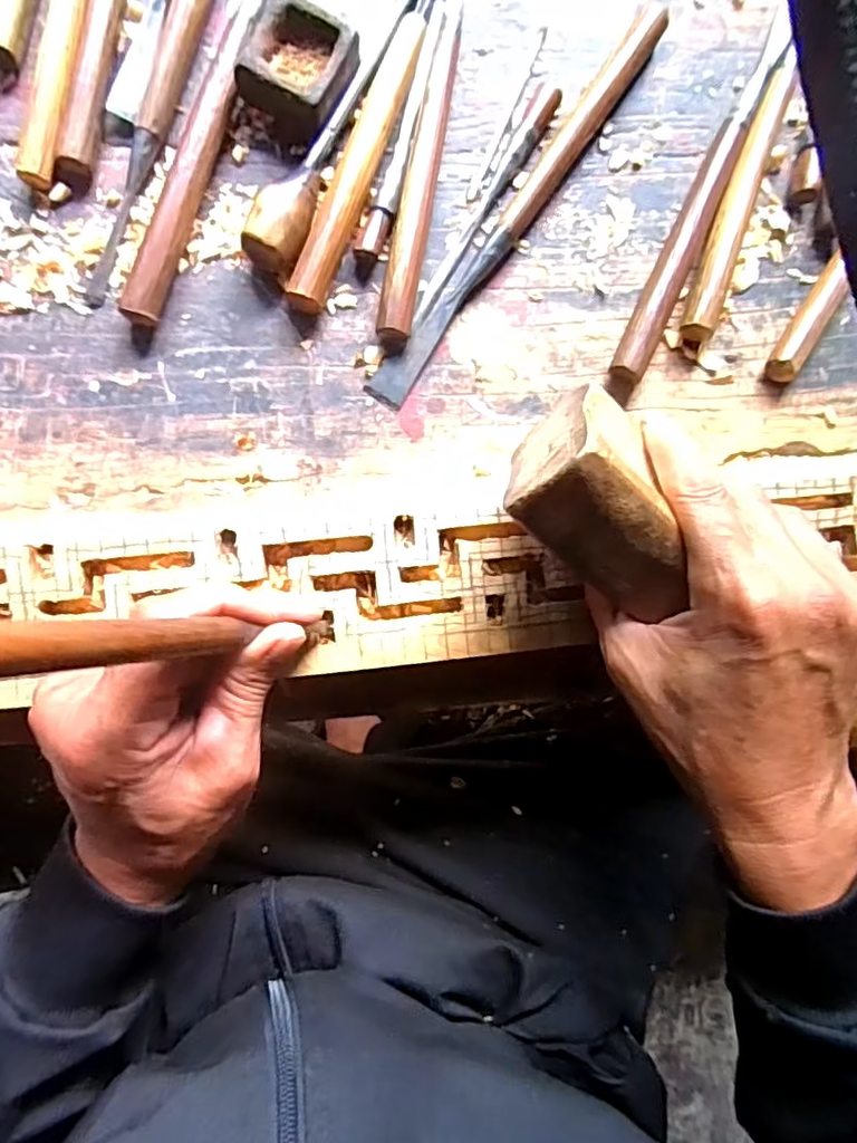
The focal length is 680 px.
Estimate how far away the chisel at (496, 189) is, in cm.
35.1
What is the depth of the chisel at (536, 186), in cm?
35.3
